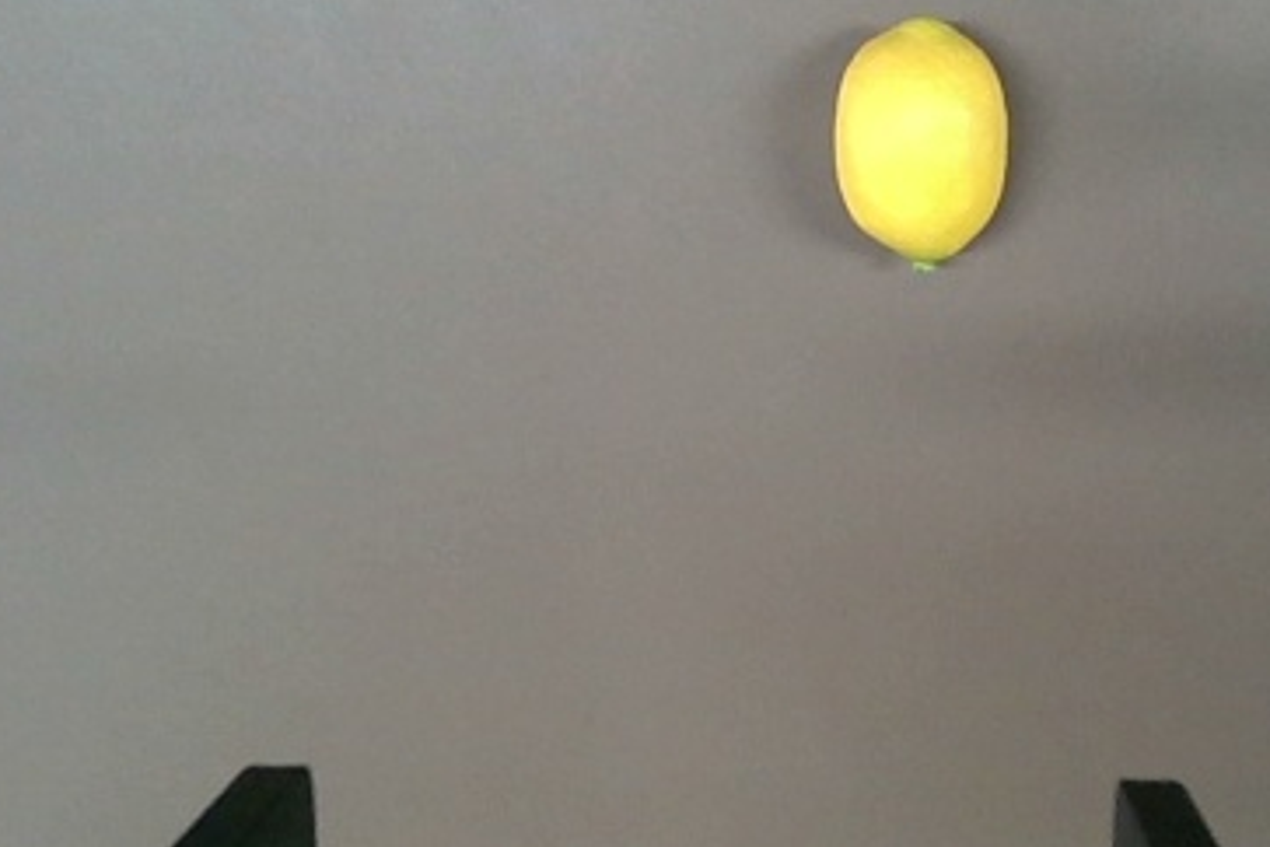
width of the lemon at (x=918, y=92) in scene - 5.9 cm
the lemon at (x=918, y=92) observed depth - 46.6 cm
